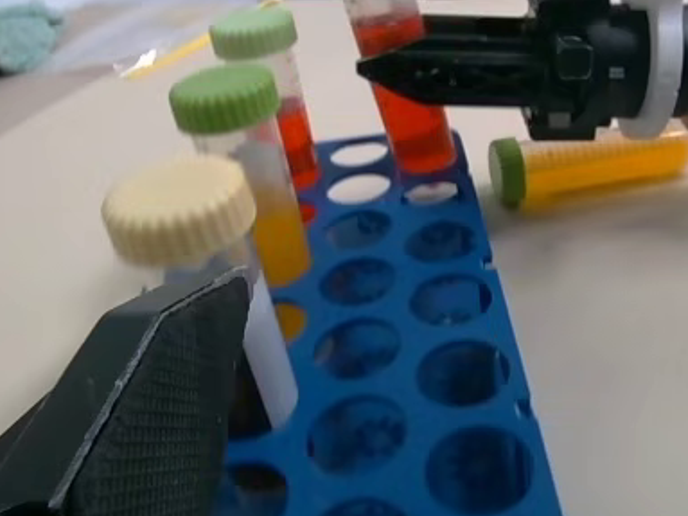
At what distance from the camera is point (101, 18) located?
81.0 centimetres

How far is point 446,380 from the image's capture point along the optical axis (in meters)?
0.217

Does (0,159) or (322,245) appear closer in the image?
(322,245)

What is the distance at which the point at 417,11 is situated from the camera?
281mm

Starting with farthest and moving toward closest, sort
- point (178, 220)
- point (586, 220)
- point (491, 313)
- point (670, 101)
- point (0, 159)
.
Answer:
point (0, 159)
point (586, 220)
point (670, 101)
point (491, 313)
point (178, 220)

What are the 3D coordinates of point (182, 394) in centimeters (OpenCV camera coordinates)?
(-1.7, 1.5, 8.1)

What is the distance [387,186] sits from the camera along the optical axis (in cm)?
31.2

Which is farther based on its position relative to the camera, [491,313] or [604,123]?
[604,123]

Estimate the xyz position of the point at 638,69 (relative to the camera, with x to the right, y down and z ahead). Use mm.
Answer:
(117, -76, 269)

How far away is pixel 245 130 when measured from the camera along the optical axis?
0.228 metres

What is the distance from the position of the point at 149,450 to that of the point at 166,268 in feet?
0.325

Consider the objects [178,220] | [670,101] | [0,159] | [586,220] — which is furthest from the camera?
[0,159]

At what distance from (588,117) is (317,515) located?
19.0 cm

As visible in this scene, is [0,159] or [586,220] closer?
[586,220]

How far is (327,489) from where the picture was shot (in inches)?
7.17

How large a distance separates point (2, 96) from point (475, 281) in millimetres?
560

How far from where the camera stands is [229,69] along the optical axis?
0.240 meters

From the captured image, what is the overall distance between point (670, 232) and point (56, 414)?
1.008 feet

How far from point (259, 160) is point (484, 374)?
0.100 m

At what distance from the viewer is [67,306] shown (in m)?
0.355

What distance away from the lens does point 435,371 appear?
0.708 feet

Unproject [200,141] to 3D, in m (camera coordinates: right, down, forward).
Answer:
(-0.045, -0.037, 0.231)

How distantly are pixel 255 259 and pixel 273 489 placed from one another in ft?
0.203
